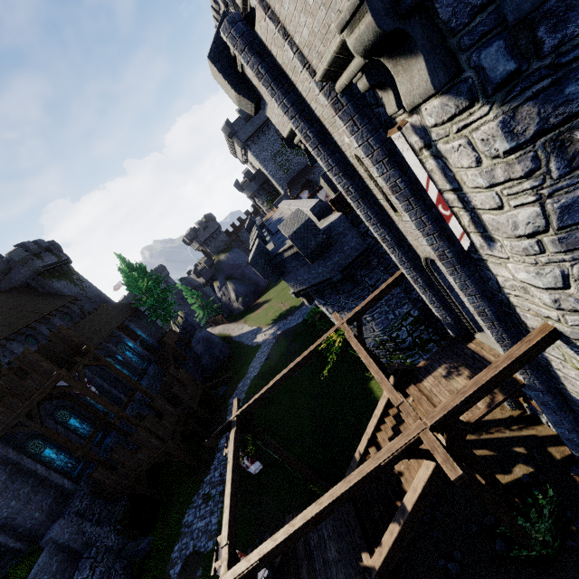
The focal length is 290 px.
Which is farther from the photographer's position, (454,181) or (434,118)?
(454,181)

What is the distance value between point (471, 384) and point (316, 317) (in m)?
25.6

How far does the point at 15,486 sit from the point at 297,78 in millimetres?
26136

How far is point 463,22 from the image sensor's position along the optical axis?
3359 millimetres

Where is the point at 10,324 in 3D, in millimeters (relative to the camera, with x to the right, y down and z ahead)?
(-27084, 3380, 28094)

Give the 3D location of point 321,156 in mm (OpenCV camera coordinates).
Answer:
(928, -3857, 8367)

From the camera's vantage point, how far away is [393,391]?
756cm

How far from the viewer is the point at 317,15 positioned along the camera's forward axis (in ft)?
13.5

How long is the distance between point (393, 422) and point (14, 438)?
950 inches

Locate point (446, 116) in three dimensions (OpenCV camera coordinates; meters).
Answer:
(2.27, -2.50, 4.18)

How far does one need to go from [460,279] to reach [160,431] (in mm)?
20621

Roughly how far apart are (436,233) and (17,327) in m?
36.8

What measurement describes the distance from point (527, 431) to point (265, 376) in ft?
67.4

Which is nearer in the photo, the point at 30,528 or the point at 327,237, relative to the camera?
the point at 327,237

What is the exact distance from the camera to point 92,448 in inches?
876

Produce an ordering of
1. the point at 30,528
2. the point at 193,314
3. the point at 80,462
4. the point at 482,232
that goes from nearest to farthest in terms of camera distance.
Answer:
1. the point at 482,232
2. the point at 30,528
3. the point at 80,462
4. the point at 193,314

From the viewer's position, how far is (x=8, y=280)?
115ft

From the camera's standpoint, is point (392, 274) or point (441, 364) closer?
point (441, 364)

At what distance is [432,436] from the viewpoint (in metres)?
6.07

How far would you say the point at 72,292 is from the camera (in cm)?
3784

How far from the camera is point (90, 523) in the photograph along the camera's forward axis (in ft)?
59.6

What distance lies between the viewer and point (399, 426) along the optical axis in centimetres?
1042

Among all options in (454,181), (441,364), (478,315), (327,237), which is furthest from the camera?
(327,237)
